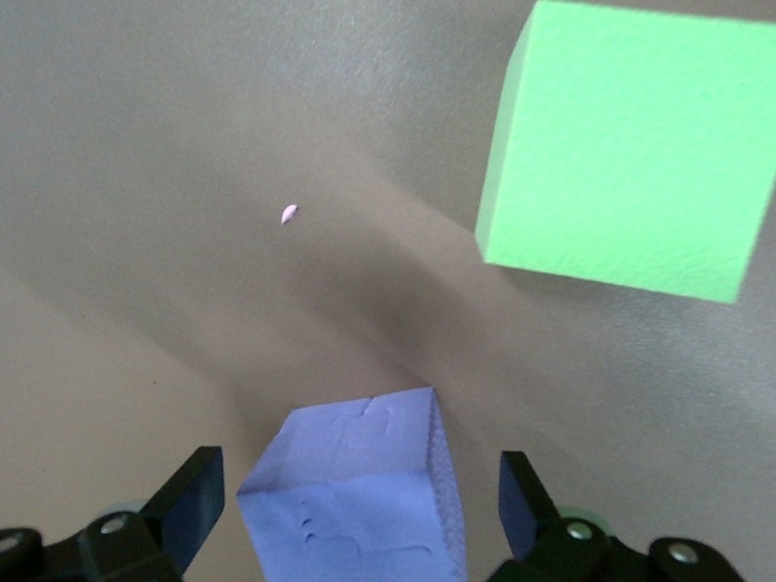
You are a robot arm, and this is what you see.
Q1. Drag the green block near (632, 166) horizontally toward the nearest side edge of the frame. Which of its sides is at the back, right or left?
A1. left

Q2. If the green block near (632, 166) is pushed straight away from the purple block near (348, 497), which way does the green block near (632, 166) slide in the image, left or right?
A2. right

